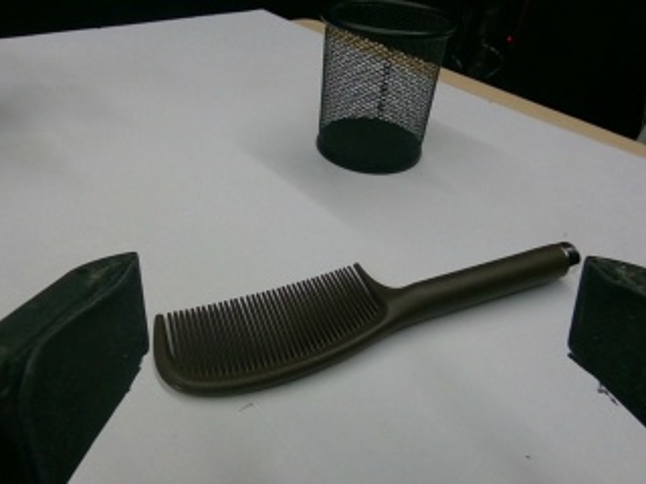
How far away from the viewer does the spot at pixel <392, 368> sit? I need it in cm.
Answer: About 19.6 centimetres.
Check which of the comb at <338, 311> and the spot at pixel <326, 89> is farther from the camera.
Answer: the spot at pixel <326, 89>
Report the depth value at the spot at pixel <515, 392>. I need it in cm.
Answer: Somewhere near 19.1 centimetres.
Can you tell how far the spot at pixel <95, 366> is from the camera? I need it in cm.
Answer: Depth: 6.7 centimetres.
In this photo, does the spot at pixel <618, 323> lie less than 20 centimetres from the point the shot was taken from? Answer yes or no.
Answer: yes
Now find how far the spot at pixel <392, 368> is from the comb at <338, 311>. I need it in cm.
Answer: I'd say 3.5 centimetres.
